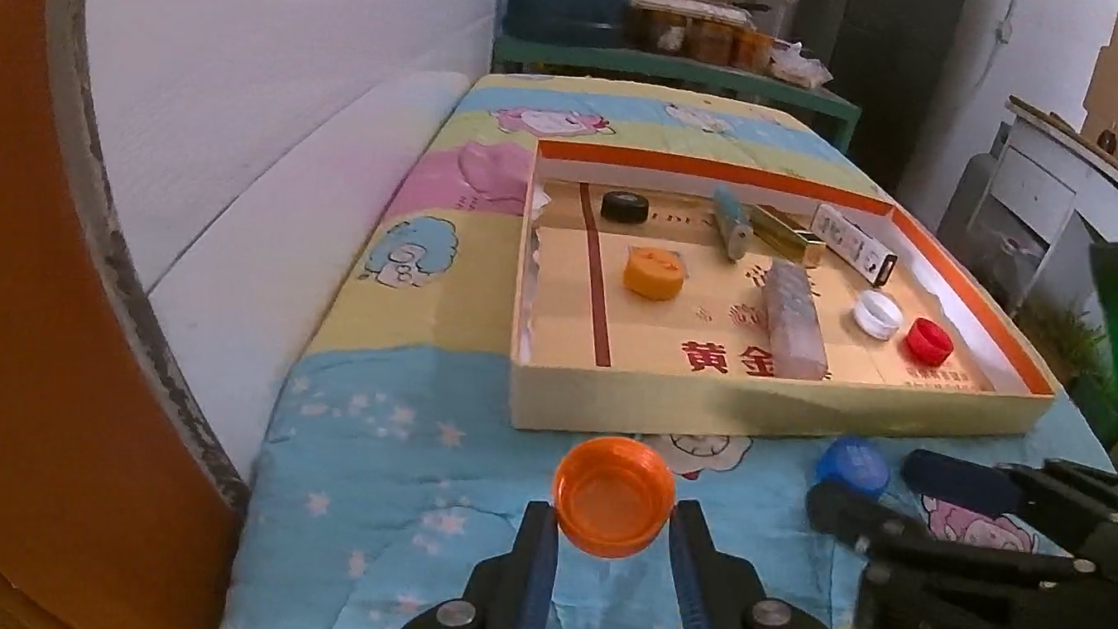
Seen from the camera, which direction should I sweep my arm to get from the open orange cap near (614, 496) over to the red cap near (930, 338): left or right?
right
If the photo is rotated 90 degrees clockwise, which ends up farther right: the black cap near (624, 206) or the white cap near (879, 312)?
the black cap
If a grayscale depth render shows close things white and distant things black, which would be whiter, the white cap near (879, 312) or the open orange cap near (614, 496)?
the open orange cap
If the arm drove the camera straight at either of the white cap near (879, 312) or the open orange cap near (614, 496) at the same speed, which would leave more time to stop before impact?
the white cap
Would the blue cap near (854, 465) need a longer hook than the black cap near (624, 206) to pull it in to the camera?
no
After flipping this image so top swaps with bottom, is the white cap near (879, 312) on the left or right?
right
